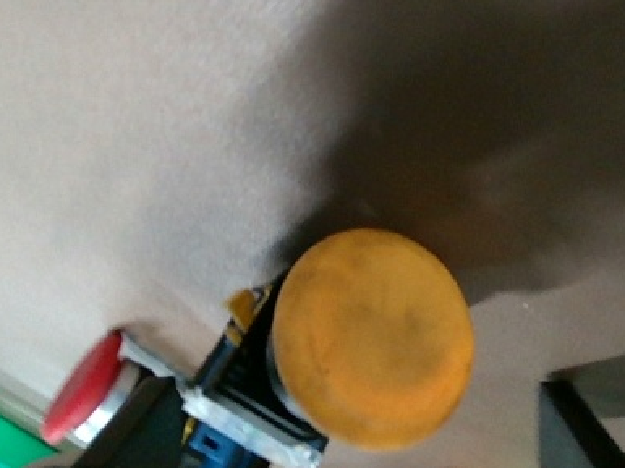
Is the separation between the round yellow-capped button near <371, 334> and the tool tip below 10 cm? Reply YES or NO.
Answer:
YES
